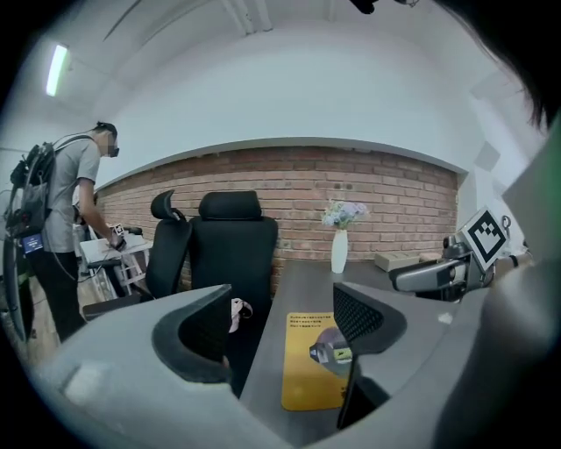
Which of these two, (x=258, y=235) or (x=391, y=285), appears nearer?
(x=391, y=285)

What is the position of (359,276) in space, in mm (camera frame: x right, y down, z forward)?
(357, 256, 541)

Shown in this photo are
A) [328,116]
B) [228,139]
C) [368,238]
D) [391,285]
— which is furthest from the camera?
[368,238]

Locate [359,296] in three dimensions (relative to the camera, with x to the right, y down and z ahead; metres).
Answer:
(0.042, 0.041, 0.060)

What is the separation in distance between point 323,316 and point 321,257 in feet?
1.489

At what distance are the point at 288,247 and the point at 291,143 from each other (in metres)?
0.596

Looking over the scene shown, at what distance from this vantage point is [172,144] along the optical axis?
700mm

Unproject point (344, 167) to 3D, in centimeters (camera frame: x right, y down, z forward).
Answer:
(36.0, -32.3, 70.9)

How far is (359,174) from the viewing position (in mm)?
700

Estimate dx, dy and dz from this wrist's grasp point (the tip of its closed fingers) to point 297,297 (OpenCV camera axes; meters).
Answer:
(0.042, 0.208, 0.307)

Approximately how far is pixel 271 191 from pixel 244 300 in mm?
634

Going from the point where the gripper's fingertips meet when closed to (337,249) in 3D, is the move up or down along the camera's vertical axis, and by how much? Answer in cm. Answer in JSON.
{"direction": "down", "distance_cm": 7.8}

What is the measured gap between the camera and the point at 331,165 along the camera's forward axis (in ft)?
2.353

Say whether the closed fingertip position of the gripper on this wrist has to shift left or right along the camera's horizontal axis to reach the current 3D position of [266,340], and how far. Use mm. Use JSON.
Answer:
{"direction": "left", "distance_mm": 47}

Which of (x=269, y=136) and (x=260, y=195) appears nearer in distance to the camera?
(x=269, y=136)

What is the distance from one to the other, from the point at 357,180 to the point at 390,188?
235mm

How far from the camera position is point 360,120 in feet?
1.767

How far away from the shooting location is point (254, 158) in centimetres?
76.8

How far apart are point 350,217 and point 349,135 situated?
0.423 m

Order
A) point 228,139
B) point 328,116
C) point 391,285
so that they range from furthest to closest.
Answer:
point 228,139, point 328,116, point 391,285

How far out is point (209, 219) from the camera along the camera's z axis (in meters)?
0.691

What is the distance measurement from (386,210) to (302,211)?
522mm

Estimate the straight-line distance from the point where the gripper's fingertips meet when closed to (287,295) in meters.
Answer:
0.378

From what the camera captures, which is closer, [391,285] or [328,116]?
[391,285]

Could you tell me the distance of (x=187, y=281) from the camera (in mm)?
879

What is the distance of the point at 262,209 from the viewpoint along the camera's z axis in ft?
2.570

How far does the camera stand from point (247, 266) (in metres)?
0.661
